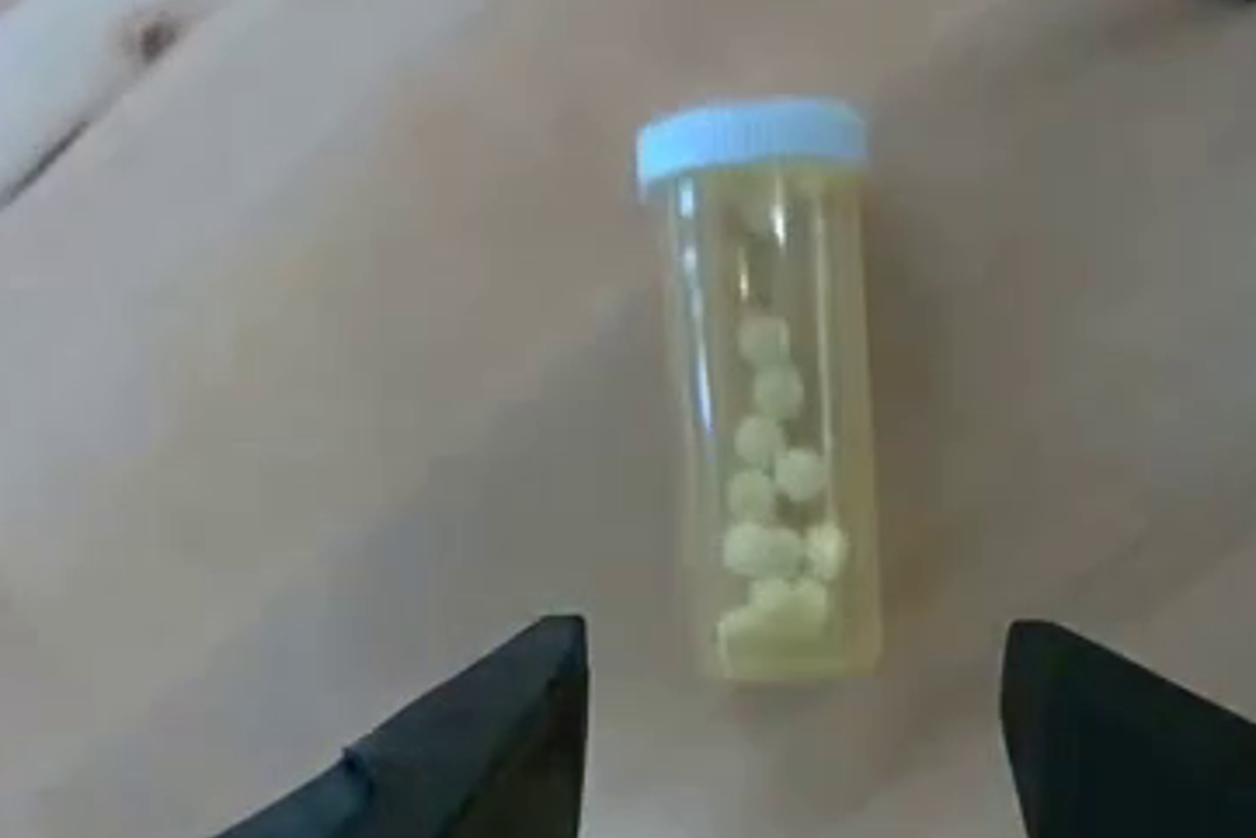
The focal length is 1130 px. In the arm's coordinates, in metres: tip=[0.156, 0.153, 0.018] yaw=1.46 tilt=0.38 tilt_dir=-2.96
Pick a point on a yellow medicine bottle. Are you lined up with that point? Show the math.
Yellow medicine bottle: pixel (767, 405)
Where the gripper would land: (825, 635)
Error right in the picture ≈ -0.007 m
Error up in the picture ≈ 0.028 m
Picture right, in the arm's axes = (cos(yaw), sin(yaw)) = (cos(1.46), sin(1.46)) = (0.111, 0.994)
Picture up, in the arm's axes = (-sin(yaw), cos(yaw)) = (-0.994, 0.111)
Move = error right × picture right + error up × picture up = -0.007 × (0.111, 0.994) + 0.028 × (-0.994, 0.111) = (-0.029, -0.004) m
Goal = tip + move = (0.156, 0.153) + (-0.029, -0.004) = (0.127, 0.149) m
Distance to move = √((-0.029)² + (-0.004)²) = 0.029 m
Lined up (within 0.02 m)? 0.029 ≥ 0.02, so no
